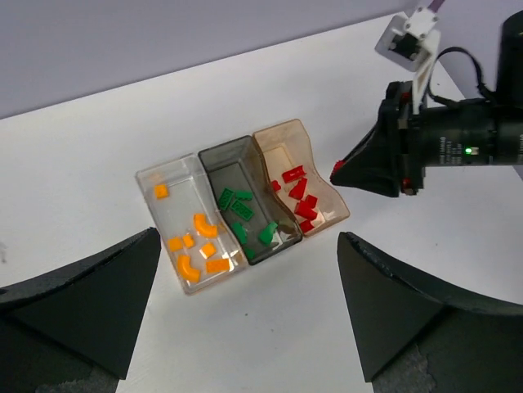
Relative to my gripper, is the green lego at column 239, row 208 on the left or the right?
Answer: Left.
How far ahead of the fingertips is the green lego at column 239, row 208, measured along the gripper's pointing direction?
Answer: 20.2 centimetres.
